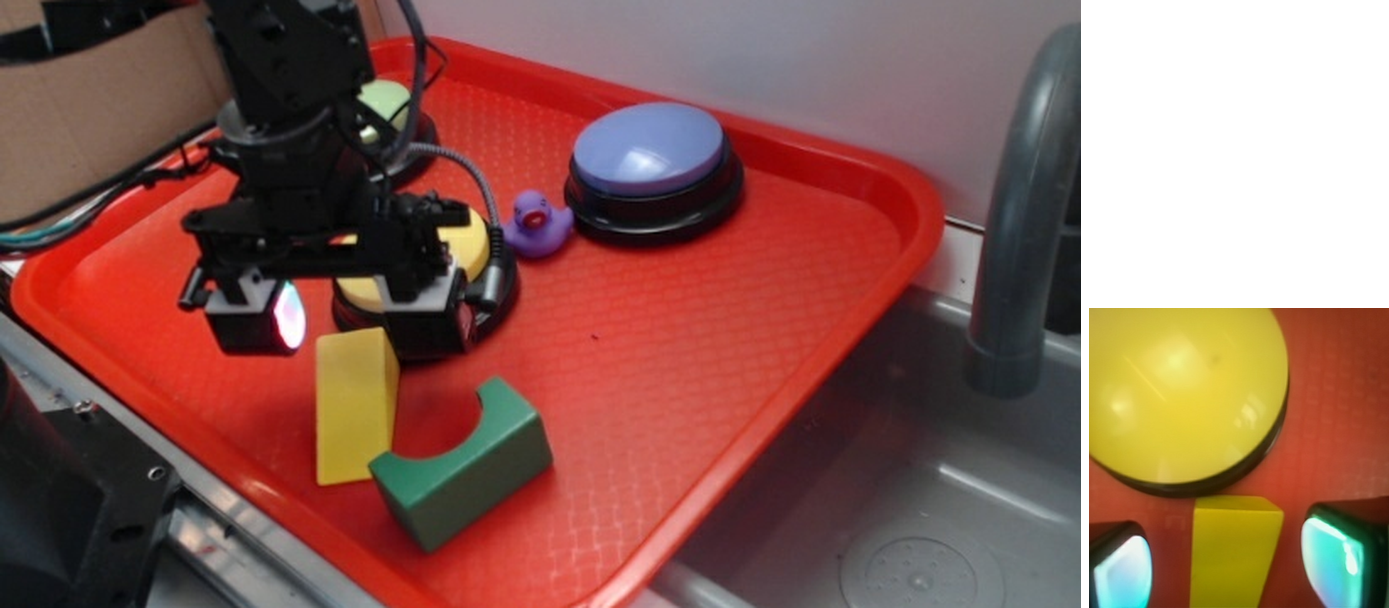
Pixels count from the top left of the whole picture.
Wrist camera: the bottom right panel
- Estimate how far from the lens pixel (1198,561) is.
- 7.3 centimeters
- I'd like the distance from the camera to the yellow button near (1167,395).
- 5.8 centimeters
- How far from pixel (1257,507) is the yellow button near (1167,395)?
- 4.8 centimeters
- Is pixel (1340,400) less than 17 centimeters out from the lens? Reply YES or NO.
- YES
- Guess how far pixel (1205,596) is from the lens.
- 7.8 centimeters
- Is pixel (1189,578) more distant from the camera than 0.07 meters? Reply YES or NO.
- YES
